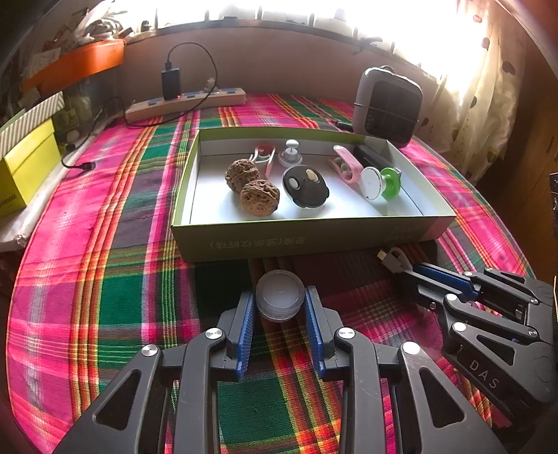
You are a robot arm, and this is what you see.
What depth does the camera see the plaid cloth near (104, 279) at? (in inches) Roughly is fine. 5 in.
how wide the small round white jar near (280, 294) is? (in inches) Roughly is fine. 1 in.
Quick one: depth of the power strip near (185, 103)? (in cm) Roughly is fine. 33 cm.
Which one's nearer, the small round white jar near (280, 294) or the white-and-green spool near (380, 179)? The small round white jar.
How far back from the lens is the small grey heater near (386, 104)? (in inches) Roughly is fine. 10 in.
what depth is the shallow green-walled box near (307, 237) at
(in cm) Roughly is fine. 14 cm.
